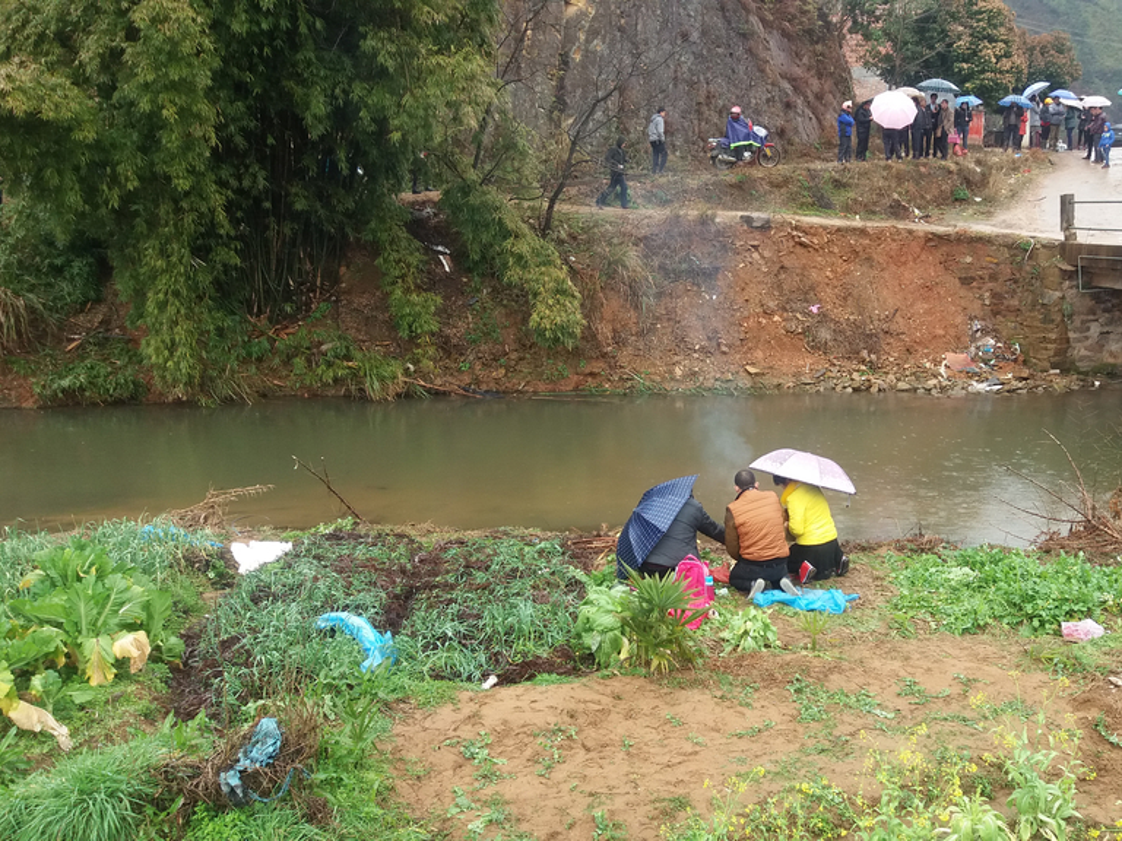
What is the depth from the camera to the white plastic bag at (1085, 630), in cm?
689.8
